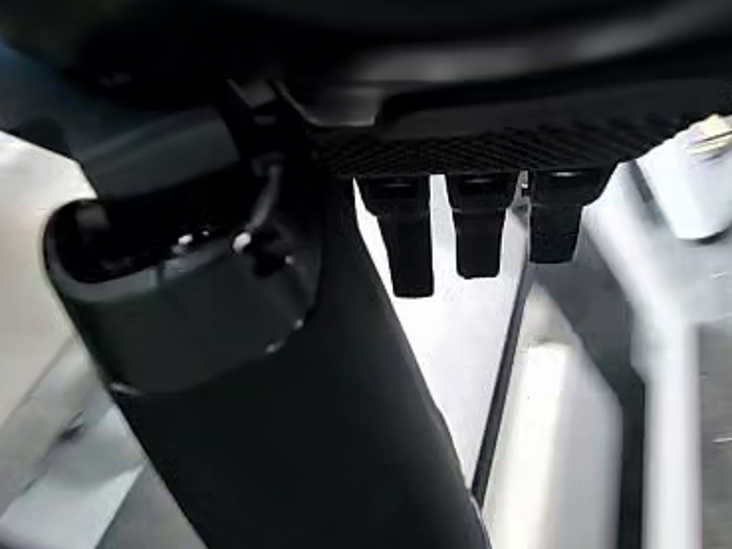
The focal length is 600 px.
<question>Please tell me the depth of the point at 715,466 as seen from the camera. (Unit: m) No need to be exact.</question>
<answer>around 0.51 metres</answer>
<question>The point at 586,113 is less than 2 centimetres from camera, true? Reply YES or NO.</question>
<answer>NO</answer>
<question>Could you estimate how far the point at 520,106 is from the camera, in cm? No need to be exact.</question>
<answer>around 5 centimetres</answer>
